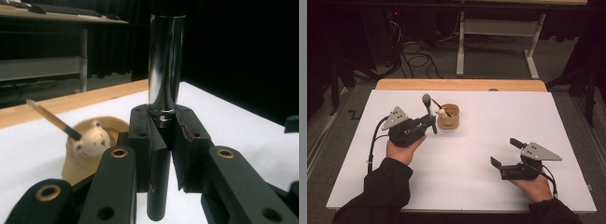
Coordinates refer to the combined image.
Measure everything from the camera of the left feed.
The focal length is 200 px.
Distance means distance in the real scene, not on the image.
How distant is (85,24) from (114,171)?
120.3cm

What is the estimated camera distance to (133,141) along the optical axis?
0.244 feet

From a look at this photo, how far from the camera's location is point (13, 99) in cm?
168.7

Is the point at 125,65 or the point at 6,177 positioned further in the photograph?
the point at 125,65

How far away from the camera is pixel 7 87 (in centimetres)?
183.3

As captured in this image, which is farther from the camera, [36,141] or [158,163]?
[36,141]

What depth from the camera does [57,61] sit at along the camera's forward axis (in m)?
1.63

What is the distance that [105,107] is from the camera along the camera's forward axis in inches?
16.97

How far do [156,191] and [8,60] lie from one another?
1693mm

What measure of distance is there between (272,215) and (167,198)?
23.0 centimetres

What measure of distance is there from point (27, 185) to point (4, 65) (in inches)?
59.29

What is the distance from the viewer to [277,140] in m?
0.44

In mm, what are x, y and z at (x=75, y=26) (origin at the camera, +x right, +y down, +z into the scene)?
(-398, -457, 1064)

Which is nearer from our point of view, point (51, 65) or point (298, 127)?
point (298, 127)

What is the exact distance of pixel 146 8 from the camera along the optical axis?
139.2cm

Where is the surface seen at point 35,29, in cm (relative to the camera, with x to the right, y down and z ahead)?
(-82.5, -59.6, 141.8)

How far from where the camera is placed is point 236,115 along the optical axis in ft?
1.69
